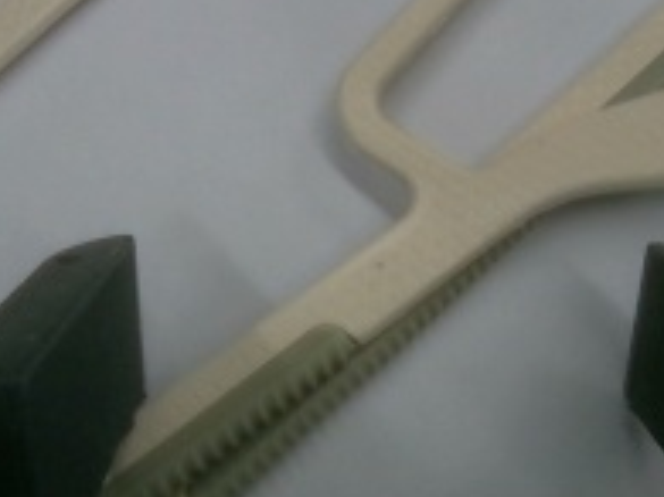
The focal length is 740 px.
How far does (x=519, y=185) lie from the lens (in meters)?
0.11

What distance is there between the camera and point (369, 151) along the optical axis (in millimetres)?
116

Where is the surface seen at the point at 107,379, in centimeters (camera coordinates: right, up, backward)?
(-2.4, -1.4, -7.8)

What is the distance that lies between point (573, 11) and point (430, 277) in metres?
0.06

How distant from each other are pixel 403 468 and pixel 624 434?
31mm

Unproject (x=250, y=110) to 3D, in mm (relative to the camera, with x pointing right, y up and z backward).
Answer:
(-13, 22, -120)

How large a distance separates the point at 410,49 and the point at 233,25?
30 millimetres

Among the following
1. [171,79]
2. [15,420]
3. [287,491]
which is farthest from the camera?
[171,79]

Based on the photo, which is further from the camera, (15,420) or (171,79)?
(171,79)

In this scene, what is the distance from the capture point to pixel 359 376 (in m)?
0.10

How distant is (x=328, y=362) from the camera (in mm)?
105

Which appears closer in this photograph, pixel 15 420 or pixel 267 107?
pixel 15 420

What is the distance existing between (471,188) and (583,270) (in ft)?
0.07

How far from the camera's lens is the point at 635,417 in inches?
4.12

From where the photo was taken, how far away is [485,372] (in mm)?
106

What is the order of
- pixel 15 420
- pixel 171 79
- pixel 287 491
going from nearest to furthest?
pixel 15 420, pixel 287 491, pixel 171 79

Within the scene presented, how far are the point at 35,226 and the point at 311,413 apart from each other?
51 mm

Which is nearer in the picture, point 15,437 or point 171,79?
point 15,437

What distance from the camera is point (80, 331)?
0.235 feet

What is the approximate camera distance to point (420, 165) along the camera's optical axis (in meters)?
0.11

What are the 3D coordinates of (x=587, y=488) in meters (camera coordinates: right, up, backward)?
(0.035, -0.033, -0.102)

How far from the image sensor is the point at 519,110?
4.72 inches

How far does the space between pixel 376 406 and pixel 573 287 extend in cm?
3.4
